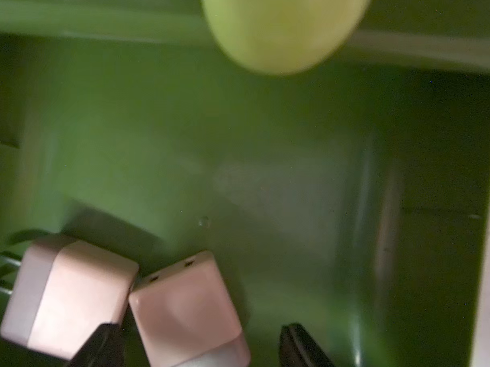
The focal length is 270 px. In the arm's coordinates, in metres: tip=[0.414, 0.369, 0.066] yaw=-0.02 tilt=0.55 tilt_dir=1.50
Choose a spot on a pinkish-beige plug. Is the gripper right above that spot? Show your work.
Pinkish-beige plug: at (187, 313)
Going straight down, the gripper lands at: (208, 322)
Gap right in the image: about -0.009 m
Gap up in the image: about 0.004 m
Image right, in the arm's axes = (cos(yaw), sin(yaw)) = (cos(-0.02), sin(-0.02)) = (1.000, -0.020)
Image up, in the arm's axes = (-sin(yaw), cos(yaw)) = (0.020, 1.000)
Move = gap right * image right + gap up * image up = -0.009 * (1.000, -0.020) + 0.004 * (0.020, 1.000) = (-0.009, 0.004) m
Target = tip + move = (0.414, 0.369) + (-0.009, 0.004) = (0.405, 0.373) m
Length of the move = sqrt((-0.009)^2 + 0.004^2) = 0.010 m
Lined up (within 0.02 m)? 0.010 < 0.02, so yes
